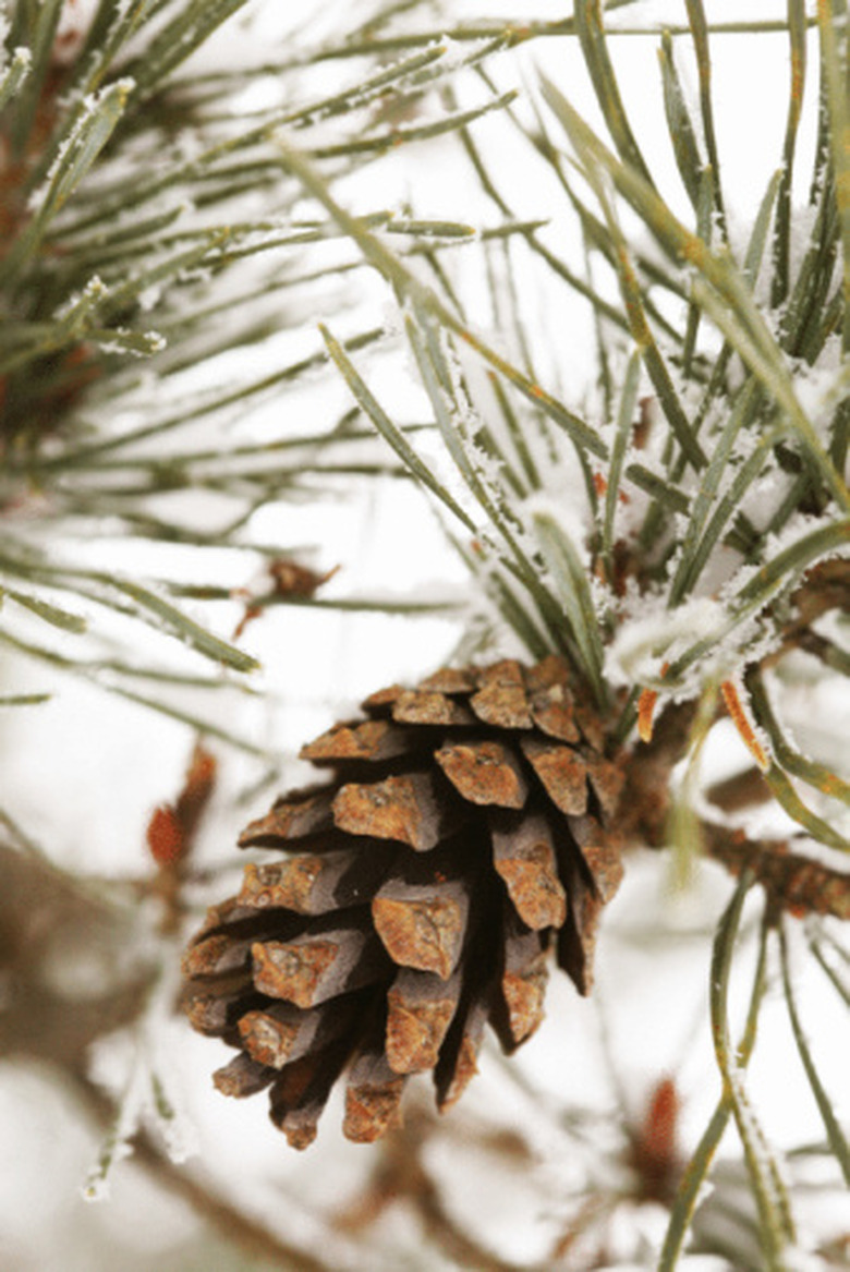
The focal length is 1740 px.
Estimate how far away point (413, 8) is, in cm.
19.9
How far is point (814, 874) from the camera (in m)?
0.173
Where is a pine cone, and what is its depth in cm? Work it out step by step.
Pixel: (414, 897)
Opposite edges: (253, 1091), (578, 694)
Size in pixels = √((578 - 253)² + (1091 - 694)²) = 513 px
Actual size ≈ 4.6 cm
Depth = focal length × actual size / size in pixels = 1740 × 4.6 / 513 = 15.6 cm
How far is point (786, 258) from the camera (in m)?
0.155
